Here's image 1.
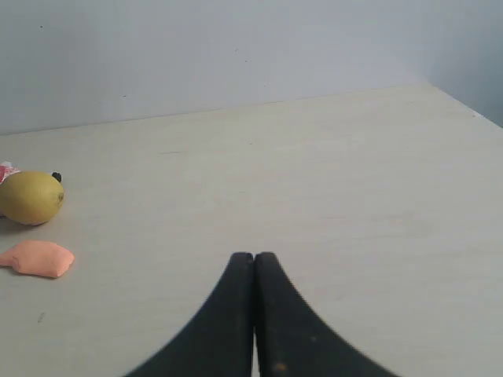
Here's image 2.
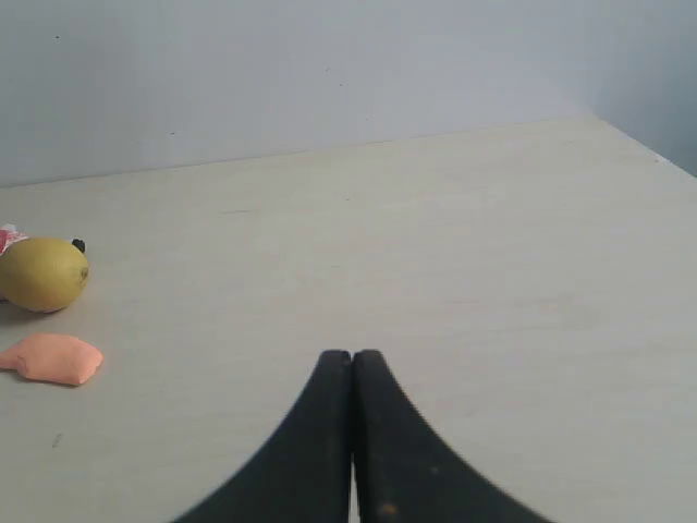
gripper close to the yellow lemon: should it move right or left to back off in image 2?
Right
